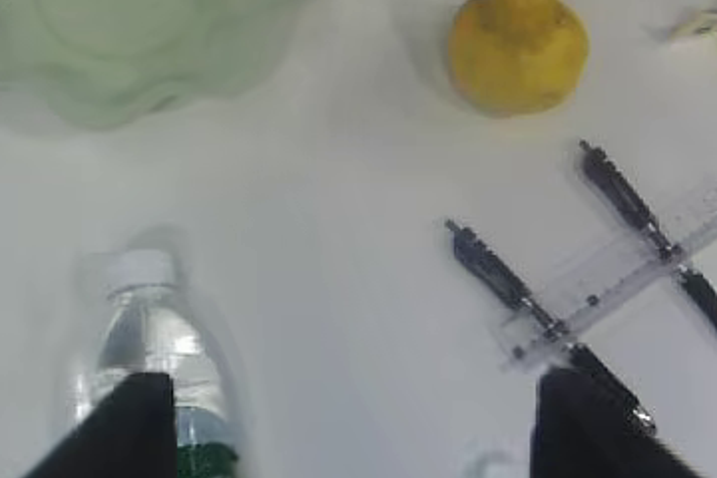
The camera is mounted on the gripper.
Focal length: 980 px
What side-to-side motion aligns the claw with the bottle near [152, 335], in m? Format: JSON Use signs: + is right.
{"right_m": -0.09}
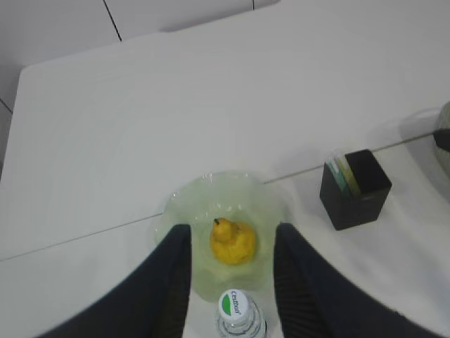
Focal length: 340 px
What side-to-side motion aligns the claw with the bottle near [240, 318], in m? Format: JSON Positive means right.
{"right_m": 0.01}
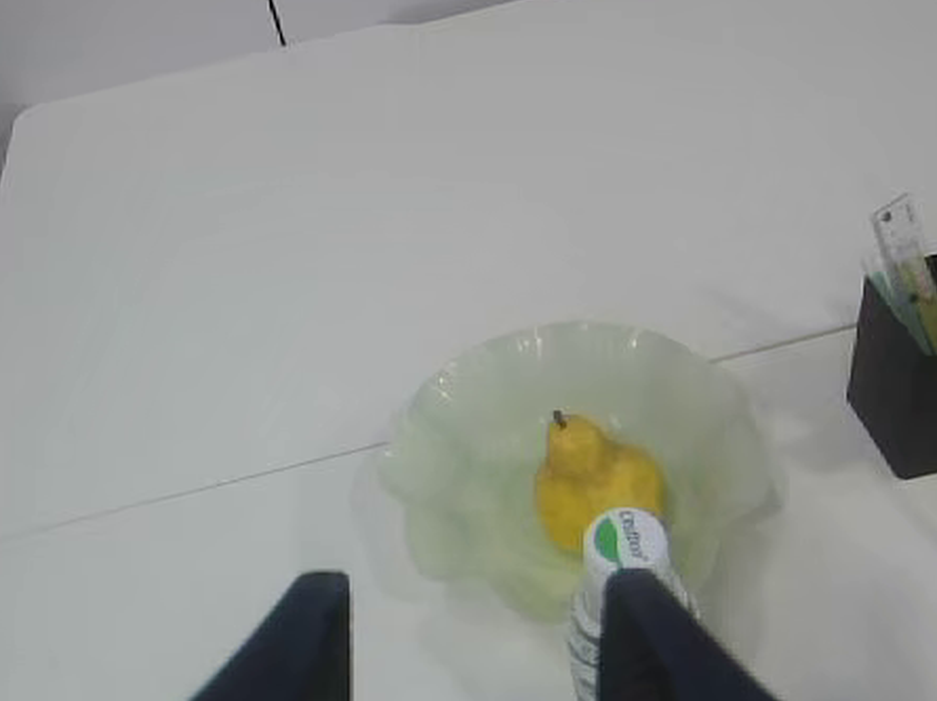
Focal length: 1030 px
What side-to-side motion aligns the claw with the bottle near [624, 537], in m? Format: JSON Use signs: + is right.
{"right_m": 0.06}
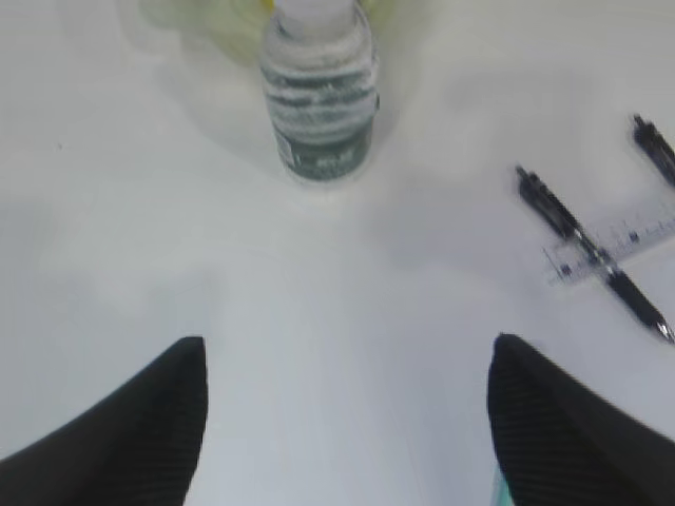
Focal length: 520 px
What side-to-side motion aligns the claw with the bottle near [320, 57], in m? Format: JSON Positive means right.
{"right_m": -0.01}
